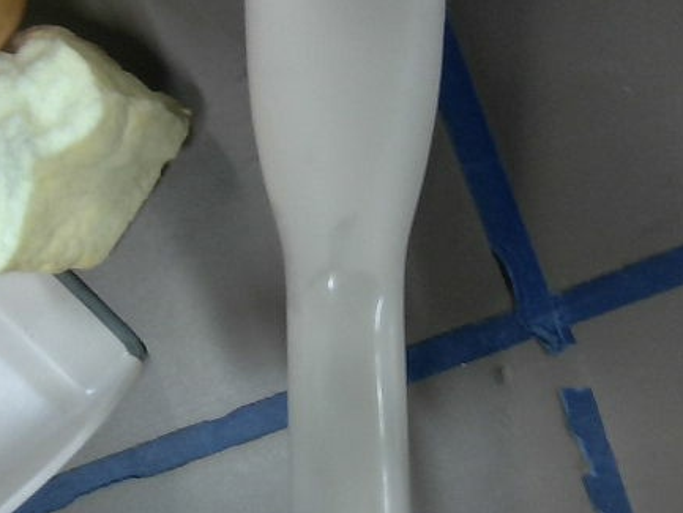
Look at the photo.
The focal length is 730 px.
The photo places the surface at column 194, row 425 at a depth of 204 millimeters.
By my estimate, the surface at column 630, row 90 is 194 millimeters from the camera.
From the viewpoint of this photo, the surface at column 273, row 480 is 206 millimeters away.
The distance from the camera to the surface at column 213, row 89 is 195 millimeters.
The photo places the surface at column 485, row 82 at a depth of 195 millimeters.
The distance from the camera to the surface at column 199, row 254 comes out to 199 millimeters.
